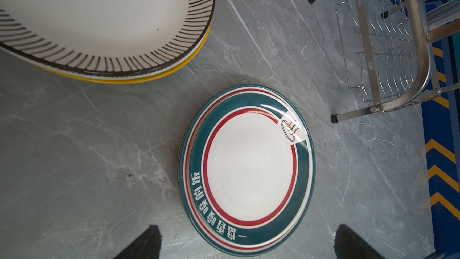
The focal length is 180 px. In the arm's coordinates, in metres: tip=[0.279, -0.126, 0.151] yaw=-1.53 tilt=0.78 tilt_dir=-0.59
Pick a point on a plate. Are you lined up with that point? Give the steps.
Plate: pixel (247, 164)
Spot straight below the gripper: (198, 198)
Gap right in the image: about 0.067 m
Gap up in the image: about 0.031 m
Image right, in the arm's axes = (cos(yaw), sin(yaw)) = (cos(-1.53), sin(-1.53)) = (0.041, -0.999)
Image up, in the arm's axes = (-sin(yaw), cos(yaw)) = (0.999, 0.041)
Move = gap right * image right + gap up * image up = 0.067 * (0.041, -0.999) + 0.031 * (0.999, 0.041) = (0.034, -0.066) m
Goal = tip + move = (0.279, -0.126) + (0.034, -0.066) = (0.313, -0.192) m
Length of the move = sqrt(0.034^2 + (-0.066)^2) = 0.074 m
Lined up (within 0.02 m)? 0.074 >= 0.02, so no
